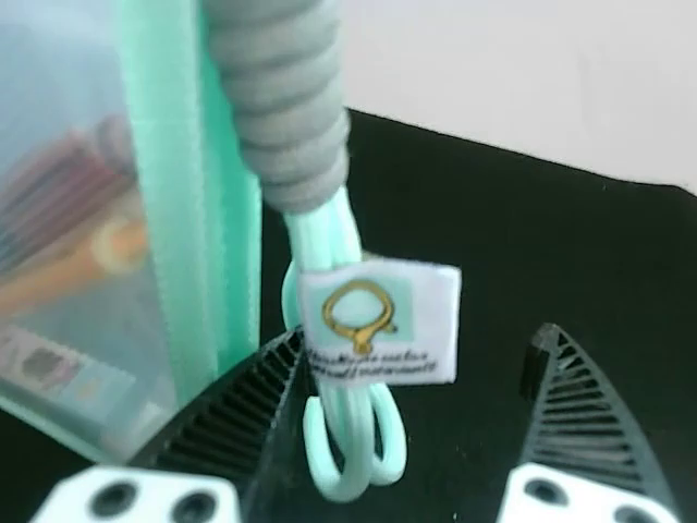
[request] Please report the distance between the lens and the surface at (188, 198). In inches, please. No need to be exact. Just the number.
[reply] 3
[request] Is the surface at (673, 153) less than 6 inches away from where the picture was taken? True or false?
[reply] False.
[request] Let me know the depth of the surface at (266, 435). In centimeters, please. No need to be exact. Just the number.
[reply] 9
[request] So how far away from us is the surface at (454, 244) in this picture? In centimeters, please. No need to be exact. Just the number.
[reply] 28
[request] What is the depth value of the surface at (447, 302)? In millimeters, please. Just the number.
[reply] 92
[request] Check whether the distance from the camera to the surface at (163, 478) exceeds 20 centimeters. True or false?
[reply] False.
